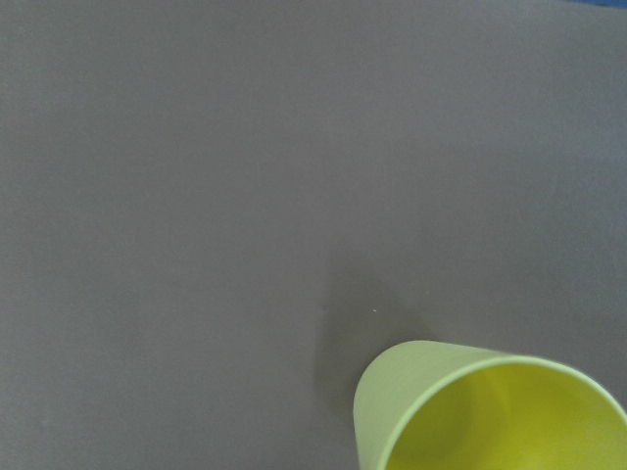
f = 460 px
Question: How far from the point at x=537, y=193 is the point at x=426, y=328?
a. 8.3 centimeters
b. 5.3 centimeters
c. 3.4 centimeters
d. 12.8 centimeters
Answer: a. 8.3 centimeters

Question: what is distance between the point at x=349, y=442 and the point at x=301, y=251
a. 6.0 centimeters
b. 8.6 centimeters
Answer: b. 8.6 centimeters

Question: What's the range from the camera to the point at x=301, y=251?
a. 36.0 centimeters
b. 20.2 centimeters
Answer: b. 20.2 centimeters

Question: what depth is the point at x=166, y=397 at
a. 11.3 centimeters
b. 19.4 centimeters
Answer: b. 19.4 centimeters

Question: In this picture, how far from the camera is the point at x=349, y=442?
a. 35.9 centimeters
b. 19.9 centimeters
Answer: b. 19.9 centimeters

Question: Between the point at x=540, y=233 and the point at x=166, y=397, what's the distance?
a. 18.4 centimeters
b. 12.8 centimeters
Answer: a. 18.4 centimeters

